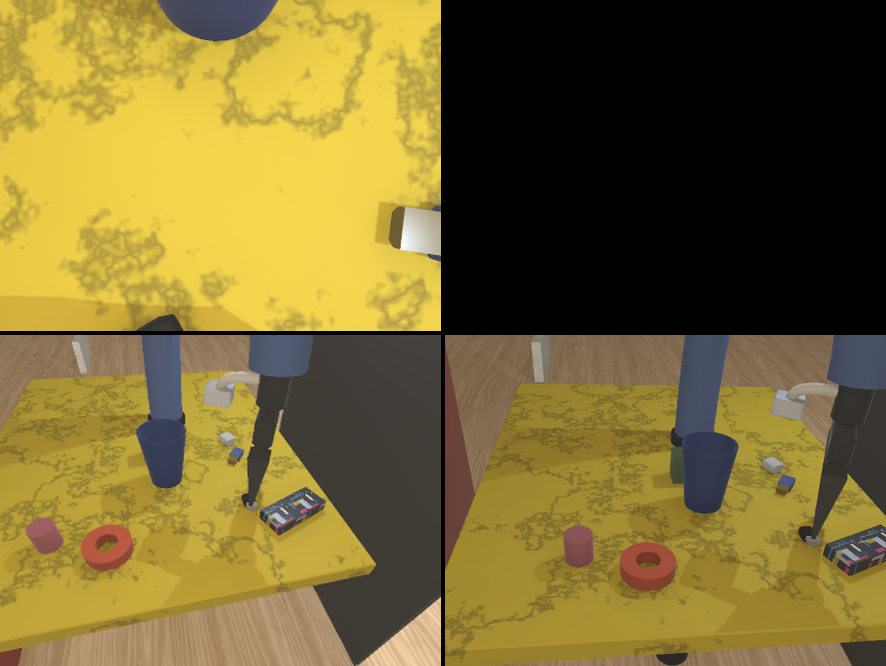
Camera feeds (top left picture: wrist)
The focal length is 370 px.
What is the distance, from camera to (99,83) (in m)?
0.17

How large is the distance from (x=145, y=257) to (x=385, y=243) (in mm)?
107

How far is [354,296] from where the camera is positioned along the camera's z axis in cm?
16.6

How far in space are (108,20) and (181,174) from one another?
0.08 metres

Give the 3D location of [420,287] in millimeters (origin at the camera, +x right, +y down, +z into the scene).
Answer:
(88, 54, 167)

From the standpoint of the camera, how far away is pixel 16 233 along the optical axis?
165 mm

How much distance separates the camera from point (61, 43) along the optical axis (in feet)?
0.56

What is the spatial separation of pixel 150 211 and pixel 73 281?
46 millimetres

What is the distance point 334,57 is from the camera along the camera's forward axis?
0.17m

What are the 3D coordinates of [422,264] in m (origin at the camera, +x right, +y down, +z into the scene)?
(0.089, 0.044, 0.167)

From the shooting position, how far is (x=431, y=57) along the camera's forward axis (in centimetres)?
17.4

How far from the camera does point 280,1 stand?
0.571ft

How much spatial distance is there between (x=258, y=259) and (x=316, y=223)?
30mm

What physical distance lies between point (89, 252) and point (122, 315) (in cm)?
3.2

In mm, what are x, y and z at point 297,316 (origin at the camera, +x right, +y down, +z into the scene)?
(34, 67, 165)

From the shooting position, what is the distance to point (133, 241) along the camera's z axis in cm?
16.6

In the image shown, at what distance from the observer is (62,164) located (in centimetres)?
16.8
